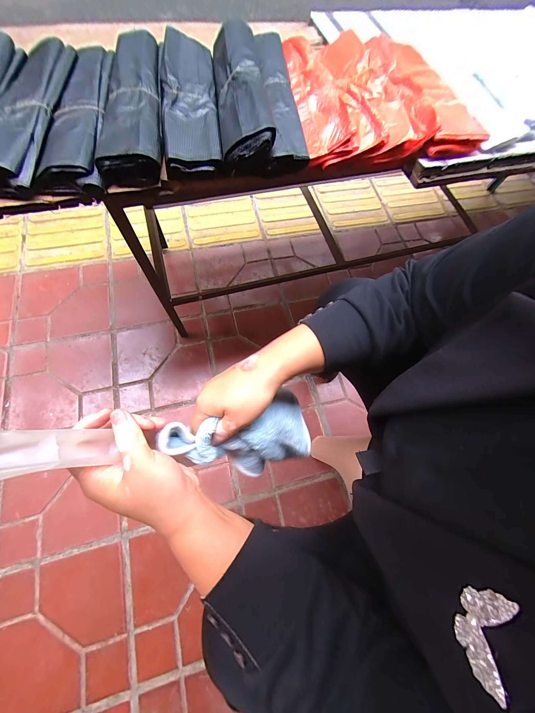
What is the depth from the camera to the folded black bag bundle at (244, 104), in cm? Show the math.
Edges: (236, 19), (253, 170)
Actual span across the view ~ 25.2 cm
Span in pixels = sqrt((253 - 236)**2 + (170 - 19)**2) = 152 px
Focal length ~ 250 px
Depth = focal length * actual span / span in pixels = 250 * 25.2 / 152 = 41.4 cm
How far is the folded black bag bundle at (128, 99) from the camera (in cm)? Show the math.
Edges: (129, 31), (129, 186)
Actual span across the view ~ 25.3 cm
Span in pixels = 186 - 31 = 155 px
Depth = focal length * actual span / span in pixels = 250 * 25.3 / 155 = 40.8 cm
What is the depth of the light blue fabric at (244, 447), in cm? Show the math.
Edges: (156, 449), (300, 407)
Actual span across the view ~ 19.4 cm
Span in pixels = sqrt((300 - 156)**2 + (449 - 407)**2) = 150 px
Depth = focal length * actual span / span in pixels = 250 * 19.4 / 150 = 32.3 cm
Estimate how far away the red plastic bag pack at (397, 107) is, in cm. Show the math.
Edges: (303, 132), (488, 133)
Actual span across the view ~ 35.0 cm
Span in pixels = sqrt((488 - 303)**2 + (133 - 132)**2) = 185 px
Depth = focal length * actual span / span in pixels = 250 * 35.0 / 185 = 47.3 cm
